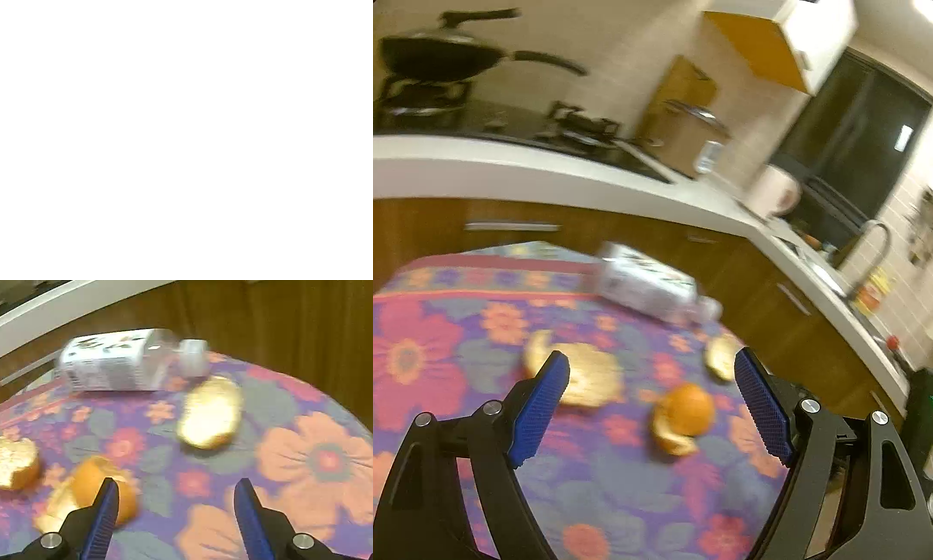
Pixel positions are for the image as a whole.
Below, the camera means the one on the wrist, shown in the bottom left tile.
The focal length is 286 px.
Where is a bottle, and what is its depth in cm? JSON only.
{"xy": [129, 365], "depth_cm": 29.5}
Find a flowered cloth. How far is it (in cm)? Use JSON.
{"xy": [319, 460], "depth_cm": 21.0}
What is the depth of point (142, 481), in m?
0.242
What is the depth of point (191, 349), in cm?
28.5
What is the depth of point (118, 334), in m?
0.317
